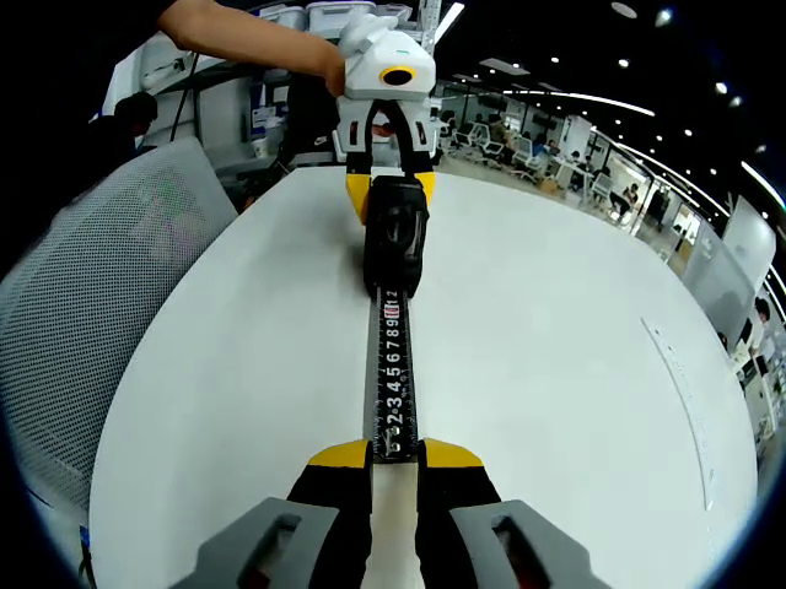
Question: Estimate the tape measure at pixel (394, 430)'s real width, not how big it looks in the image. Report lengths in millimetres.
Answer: 21 millimetres.

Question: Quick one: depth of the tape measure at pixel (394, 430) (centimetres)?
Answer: 12.4 centimetres.

